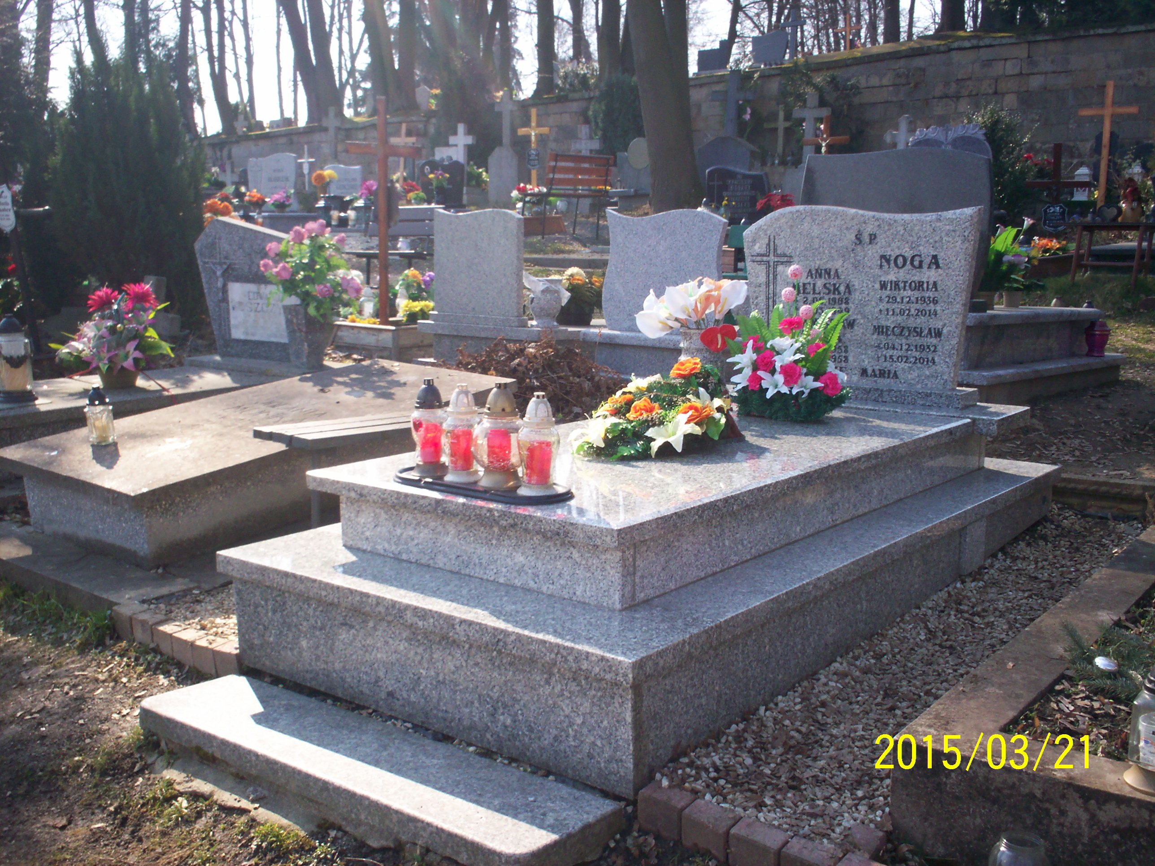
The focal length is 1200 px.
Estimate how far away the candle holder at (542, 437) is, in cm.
266.7
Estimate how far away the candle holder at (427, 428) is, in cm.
304.9
